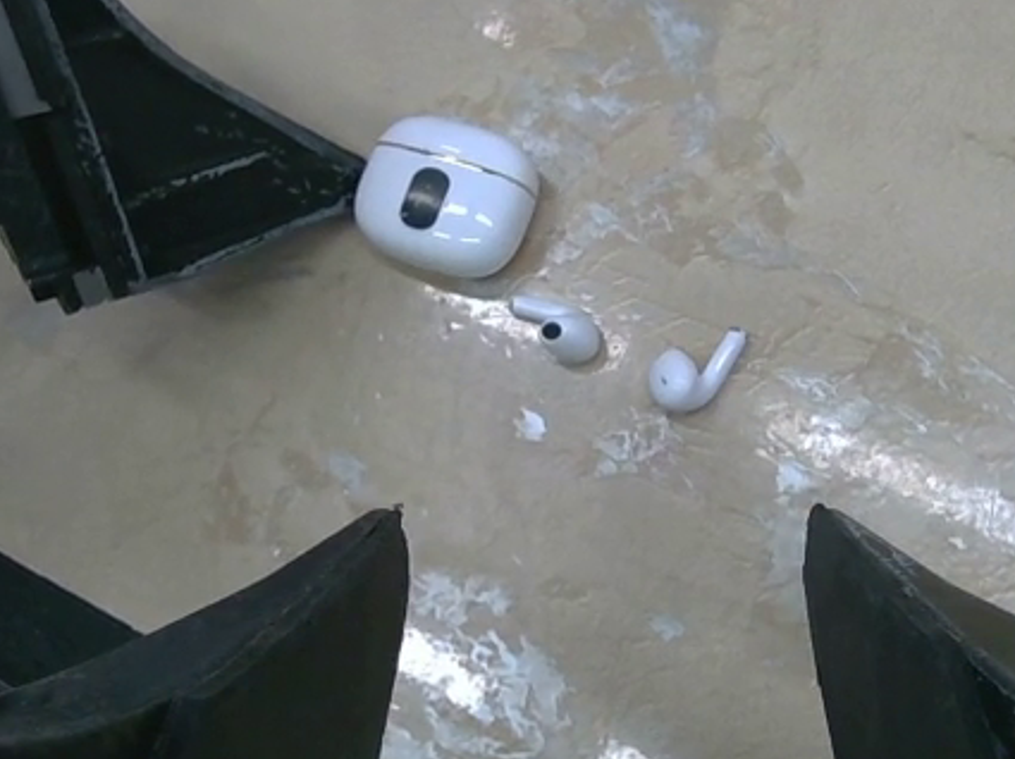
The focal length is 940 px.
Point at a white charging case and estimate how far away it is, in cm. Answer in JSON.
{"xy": [445, 199], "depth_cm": 27.1}
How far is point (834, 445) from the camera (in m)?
0.261
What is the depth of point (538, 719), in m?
0.262
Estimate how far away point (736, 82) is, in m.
0.288
